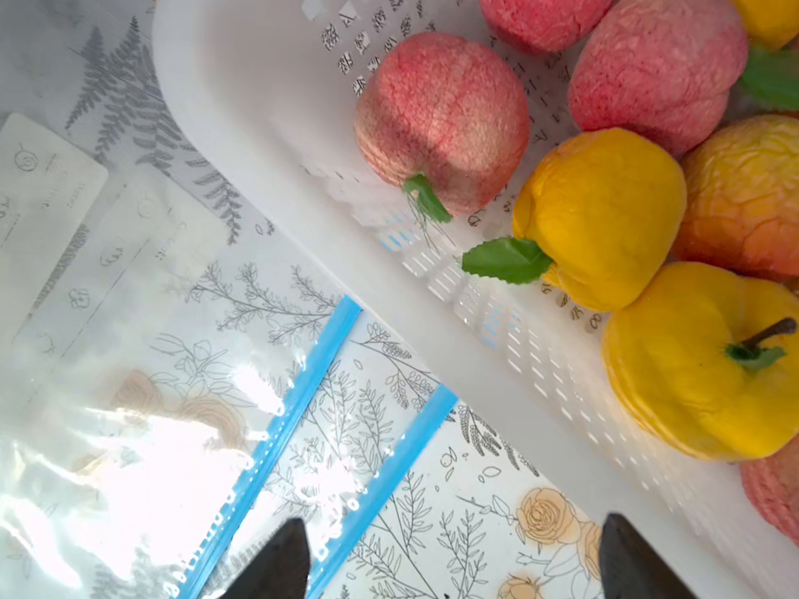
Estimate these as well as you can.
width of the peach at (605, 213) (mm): 55
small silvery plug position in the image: small silvery plug not found
